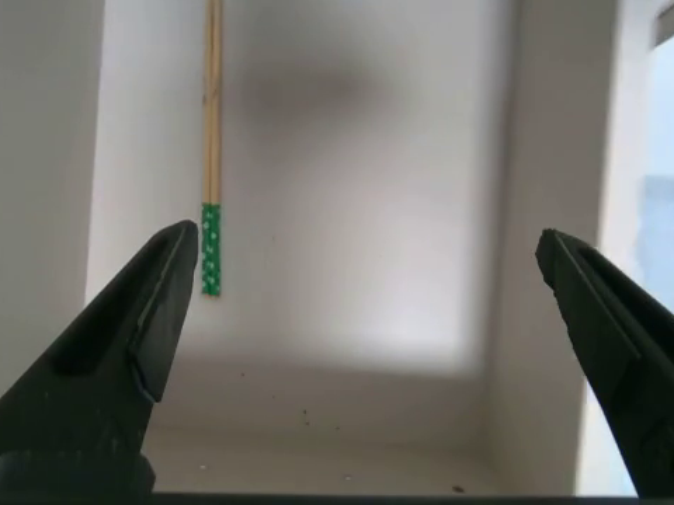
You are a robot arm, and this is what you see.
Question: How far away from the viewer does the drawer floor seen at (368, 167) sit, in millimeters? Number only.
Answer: 365

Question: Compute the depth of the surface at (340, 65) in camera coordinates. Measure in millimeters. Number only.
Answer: 357

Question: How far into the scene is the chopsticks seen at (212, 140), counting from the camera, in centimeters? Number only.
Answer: 36.2

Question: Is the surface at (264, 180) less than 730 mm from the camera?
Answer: yes

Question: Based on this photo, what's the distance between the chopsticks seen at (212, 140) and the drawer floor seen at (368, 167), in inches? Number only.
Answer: 4.9

